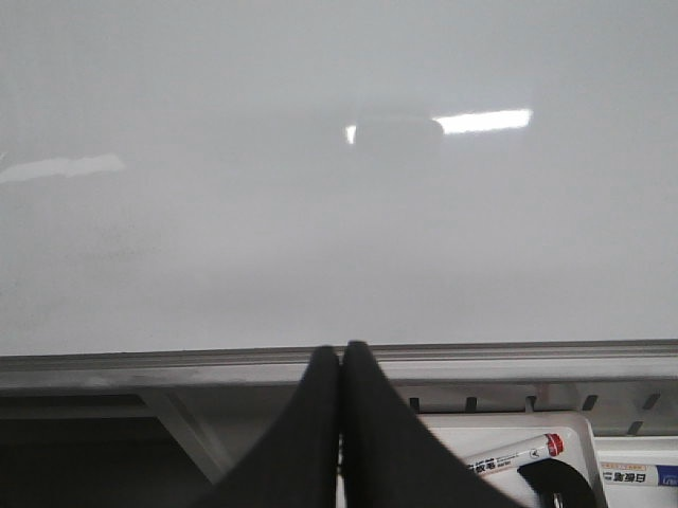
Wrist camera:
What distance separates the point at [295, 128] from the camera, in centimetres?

About 24.1 centimetres from the camera.

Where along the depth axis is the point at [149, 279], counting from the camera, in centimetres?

About 26.8 centimetres.

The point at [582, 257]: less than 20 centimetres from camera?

No.

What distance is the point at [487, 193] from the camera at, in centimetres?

The point at [487, 193] sits about 23.8 centimetres away.

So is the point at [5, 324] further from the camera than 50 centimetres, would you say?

No.

